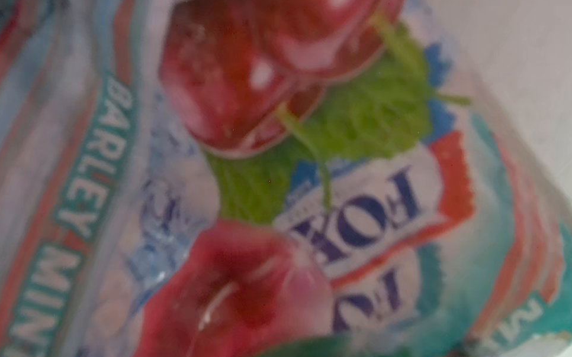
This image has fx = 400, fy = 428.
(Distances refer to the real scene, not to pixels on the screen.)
Pixel (533,133) lies at a distance from pixel (549,22) of about 2.4 cm.
A straight line from pixel (482,17) to pixel (484,37) would be 0.4 cm long.
From pixel (570,145) to pixel (505,18) it is 3.7 cm.
Seen from the camera, pixel (570,145) lies at a depth of 10.0 cm.
Pixel (482,17) is at a depth of 8.1 cm.
The distance between the lens and pixel (533,133) is 9.7 cm.
The range from the camera to pixel (549,22) is 8.4 cm.
